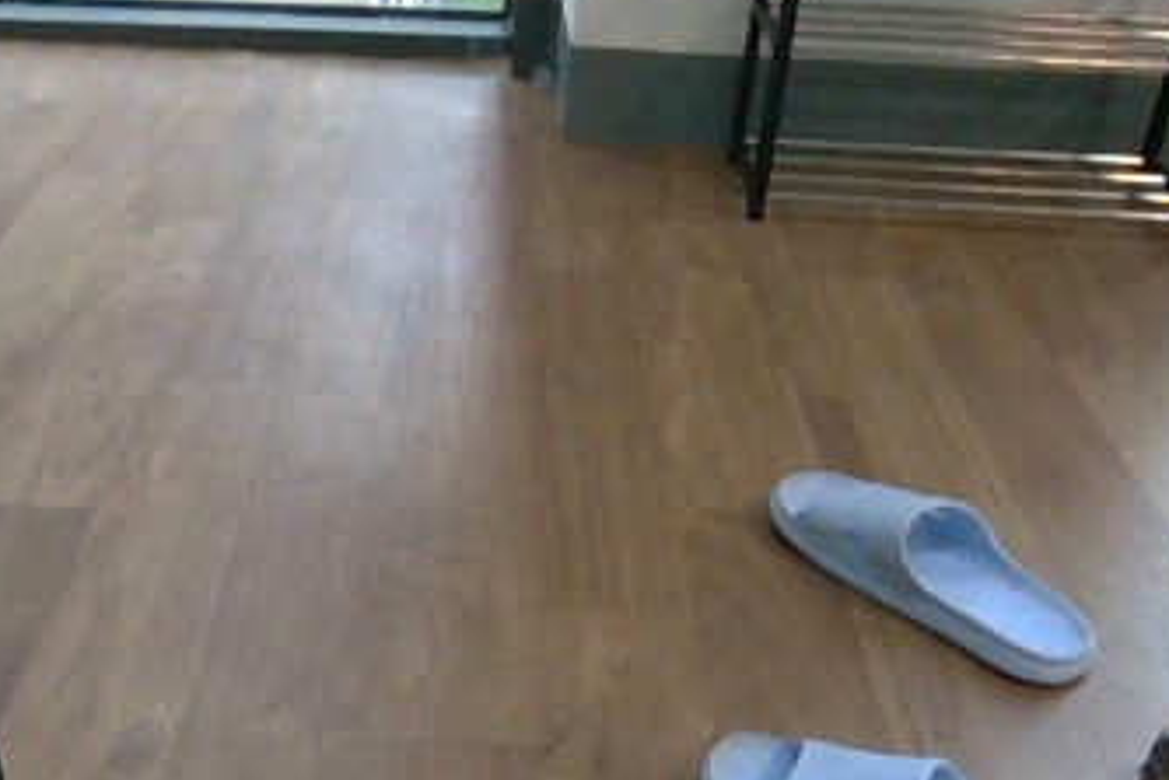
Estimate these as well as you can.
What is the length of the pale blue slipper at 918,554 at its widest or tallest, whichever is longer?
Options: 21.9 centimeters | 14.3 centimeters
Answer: 21.9 centimeters
